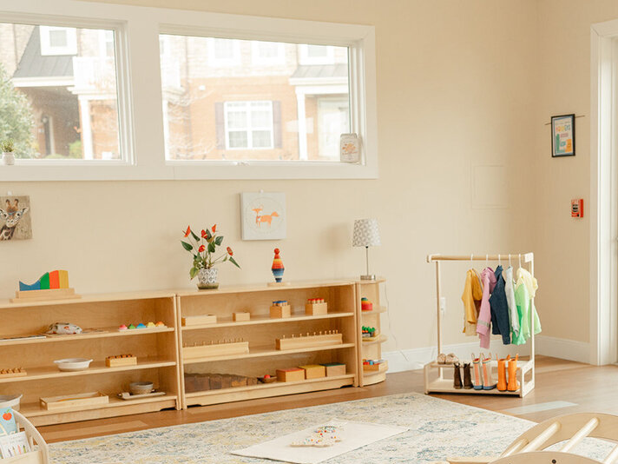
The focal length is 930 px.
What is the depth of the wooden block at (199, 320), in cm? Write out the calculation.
Endpoints: (181, 321), (216, 318)
Physical size ~ 23.1 cm
Size in the image = sqrt((216 - 181)**2 + (321 - 318)**2) = 35 px
Distance from the camera = focal length * physical size / size in the image = 930 * 23.1 / 35 = 613.8 cm
